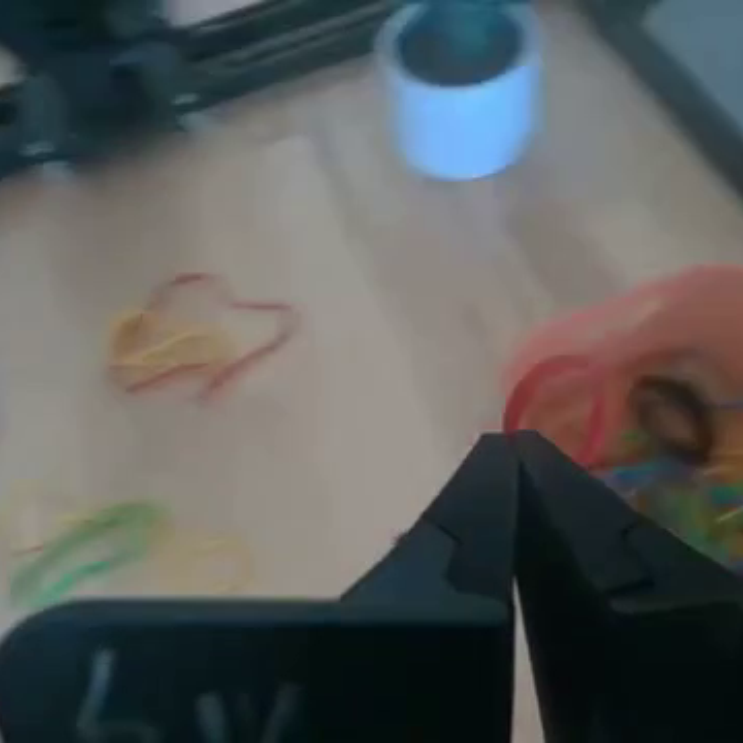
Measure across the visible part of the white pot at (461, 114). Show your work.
True size ≈ 9.3 cm
Edge pixels: (389, 90), (537, 90)
Size in the image = 537 - 389 = 148 px
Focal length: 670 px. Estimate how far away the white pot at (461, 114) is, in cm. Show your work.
Depth = focal length · true size / size in the image = 670 · 9.3 / 148 = 42.1 cm
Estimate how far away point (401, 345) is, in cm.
40.0
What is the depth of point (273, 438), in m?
0.38
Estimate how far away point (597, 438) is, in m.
0.36
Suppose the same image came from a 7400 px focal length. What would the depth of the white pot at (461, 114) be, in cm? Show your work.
Depth = focal length · true size / size in the image = 7400 · 9.3 / 148 = 465.0 cm
